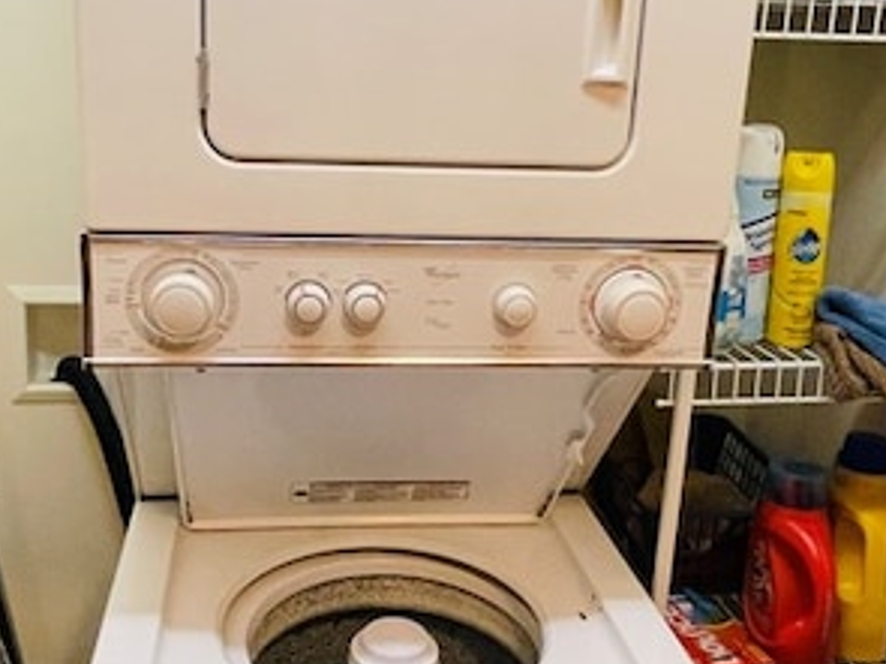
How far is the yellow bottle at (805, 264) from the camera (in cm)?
147.9
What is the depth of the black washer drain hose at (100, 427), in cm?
179.2
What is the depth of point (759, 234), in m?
1.47
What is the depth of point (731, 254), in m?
1.46
